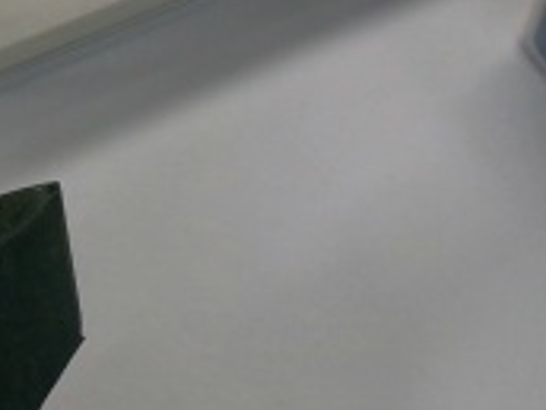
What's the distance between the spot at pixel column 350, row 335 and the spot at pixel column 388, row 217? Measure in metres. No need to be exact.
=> 0.04 metres
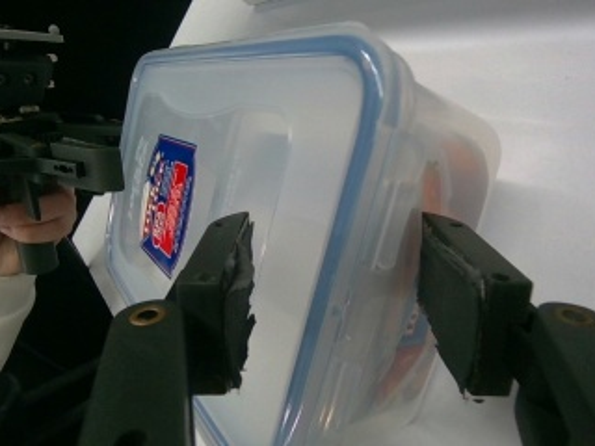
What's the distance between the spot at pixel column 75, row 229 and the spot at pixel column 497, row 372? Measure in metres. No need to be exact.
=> 0.59 metres
